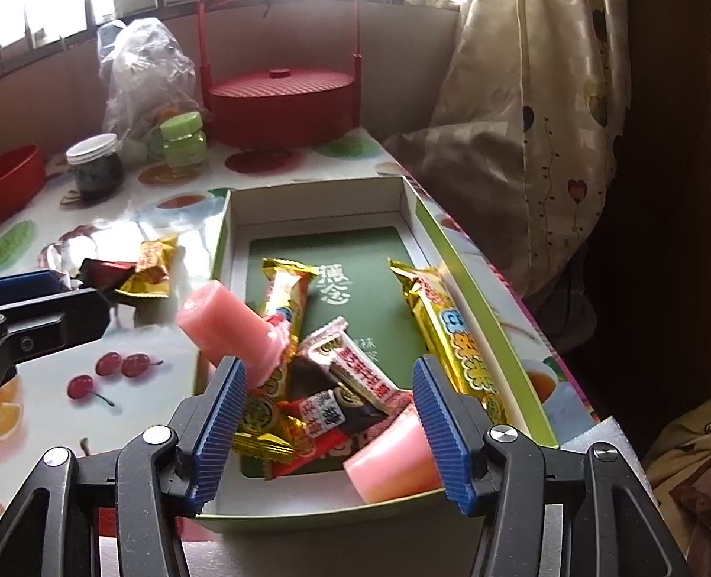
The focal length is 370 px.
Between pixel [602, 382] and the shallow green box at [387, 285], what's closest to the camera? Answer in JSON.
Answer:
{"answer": "shallow green box at [387, 285]"}
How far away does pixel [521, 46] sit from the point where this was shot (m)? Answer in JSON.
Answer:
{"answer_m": 0.453}
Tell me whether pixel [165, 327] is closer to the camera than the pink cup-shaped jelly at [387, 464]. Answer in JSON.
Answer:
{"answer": false}
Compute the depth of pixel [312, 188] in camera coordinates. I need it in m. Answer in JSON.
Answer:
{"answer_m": 0.289}
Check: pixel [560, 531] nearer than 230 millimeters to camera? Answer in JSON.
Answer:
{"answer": true}
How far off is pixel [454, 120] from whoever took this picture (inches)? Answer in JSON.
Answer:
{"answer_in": 25.5}
